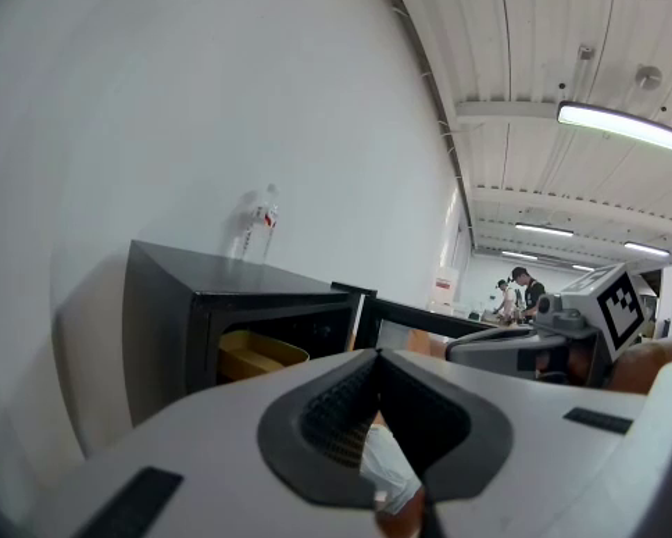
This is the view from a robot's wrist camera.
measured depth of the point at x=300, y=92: 57.7 cm
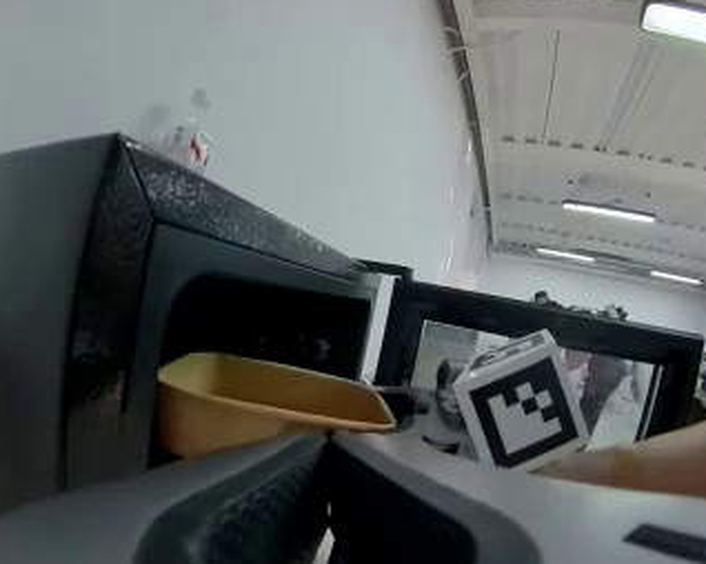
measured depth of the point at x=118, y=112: 36.9 cm
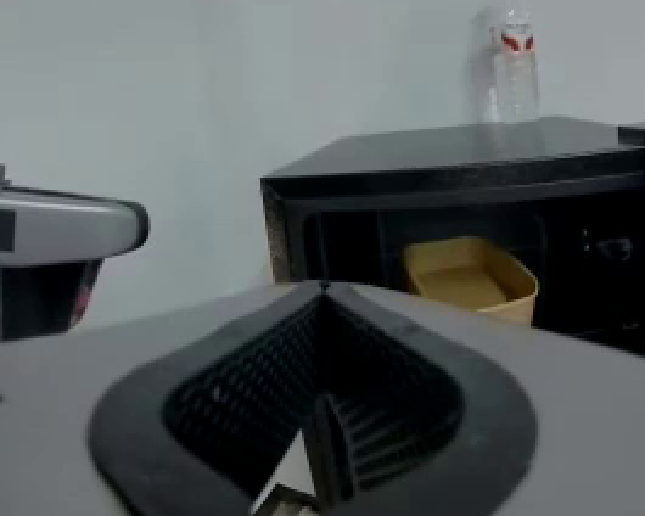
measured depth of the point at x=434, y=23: 51.8 cm
